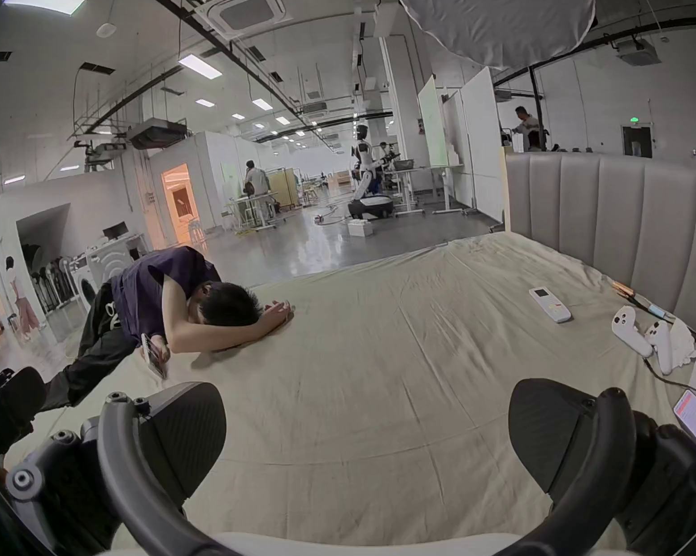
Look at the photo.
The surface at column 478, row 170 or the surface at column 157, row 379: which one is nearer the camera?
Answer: the surface at column 157, row 379
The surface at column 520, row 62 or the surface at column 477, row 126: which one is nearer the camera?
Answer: the surface at column 520, row 62
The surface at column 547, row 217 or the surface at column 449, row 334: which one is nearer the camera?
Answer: the surface at column 449, row 334
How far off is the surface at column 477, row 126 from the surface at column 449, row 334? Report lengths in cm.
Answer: approx. 303.2 cm
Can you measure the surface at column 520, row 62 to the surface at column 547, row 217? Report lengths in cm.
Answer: approx. 73.8 cm
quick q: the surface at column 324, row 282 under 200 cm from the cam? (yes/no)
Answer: yes
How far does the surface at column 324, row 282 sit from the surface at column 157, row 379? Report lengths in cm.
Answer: approx. 63.0 cm
